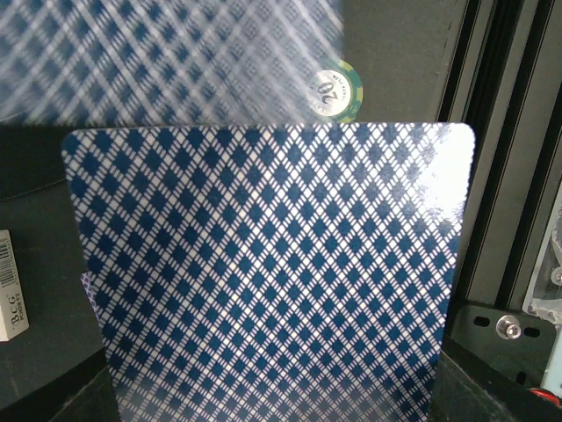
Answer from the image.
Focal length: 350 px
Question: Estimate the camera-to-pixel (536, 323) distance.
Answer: 22.2 centimeters.

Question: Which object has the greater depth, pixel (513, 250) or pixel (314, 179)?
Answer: Pixel (513, 250).

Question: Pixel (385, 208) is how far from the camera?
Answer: 6.3 centimeters.

